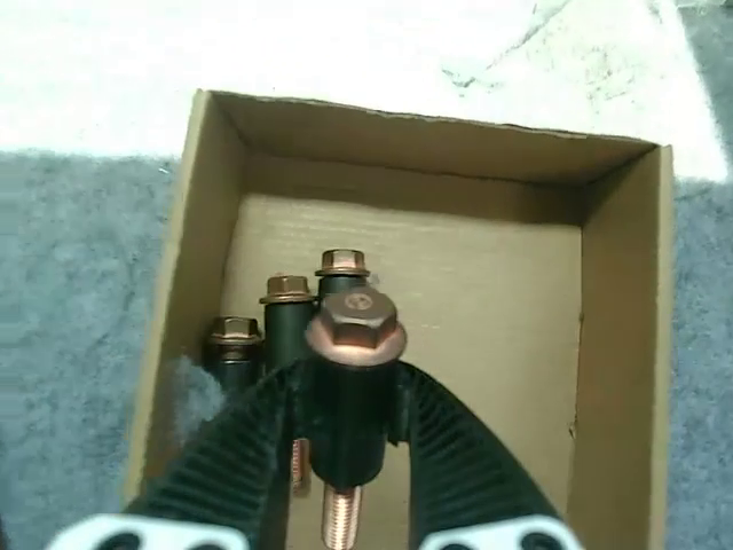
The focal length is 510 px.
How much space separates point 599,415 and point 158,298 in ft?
0.500

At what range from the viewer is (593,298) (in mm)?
198

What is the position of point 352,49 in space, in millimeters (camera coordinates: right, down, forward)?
(-11, -95, 218)

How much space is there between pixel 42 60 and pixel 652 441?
10.32 inches

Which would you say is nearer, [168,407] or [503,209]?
[168,407]

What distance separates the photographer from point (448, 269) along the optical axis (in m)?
0.206

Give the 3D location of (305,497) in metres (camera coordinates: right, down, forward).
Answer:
(-0.027, 0.082, 0.191)

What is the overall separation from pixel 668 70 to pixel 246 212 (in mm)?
192

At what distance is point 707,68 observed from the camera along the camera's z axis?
0.228 metres

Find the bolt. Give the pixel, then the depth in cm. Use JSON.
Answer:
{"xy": [356, 325], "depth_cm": 9.9}

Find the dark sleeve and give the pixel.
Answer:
(349,442)

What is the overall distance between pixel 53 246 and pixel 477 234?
16.4 cm

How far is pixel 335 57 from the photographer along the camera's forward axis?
217 millimetres

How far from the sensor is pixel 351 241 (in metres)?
0.205

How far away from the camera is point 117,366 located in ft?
0.634

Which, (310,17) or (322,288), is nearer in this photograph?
(322,288)

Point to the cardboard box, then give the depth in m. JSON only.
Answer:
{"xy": [424, 124], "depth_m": 0.166}

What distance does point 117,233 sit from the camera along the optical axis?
200mm

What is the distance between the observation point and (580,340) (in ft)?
0.672

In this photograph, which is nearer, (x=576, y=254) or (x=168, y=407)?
(x=168, y=407)
